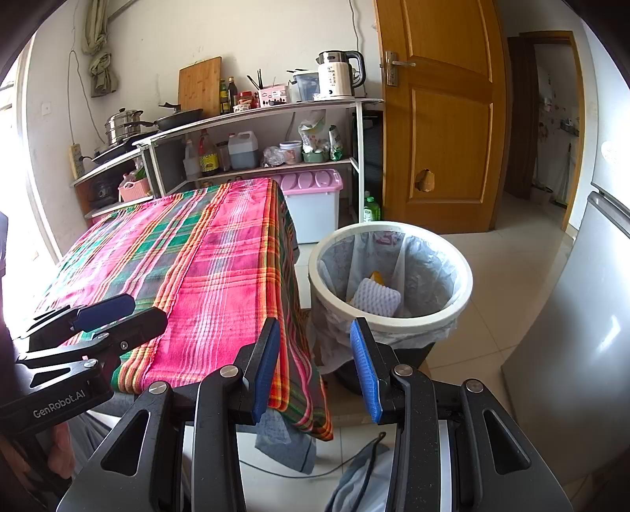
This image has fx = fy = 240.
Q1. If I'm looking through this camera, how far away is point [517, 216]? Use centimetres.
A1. 146 cm

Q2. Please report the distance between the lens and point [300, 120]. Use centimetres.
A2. 125 cm

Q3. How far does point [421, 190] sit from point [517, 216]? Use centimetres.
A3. 120 cm

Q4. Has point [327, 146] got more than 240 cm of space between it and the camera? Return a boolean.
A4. false

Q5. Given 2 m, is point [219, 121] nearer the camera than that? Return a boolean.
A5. true

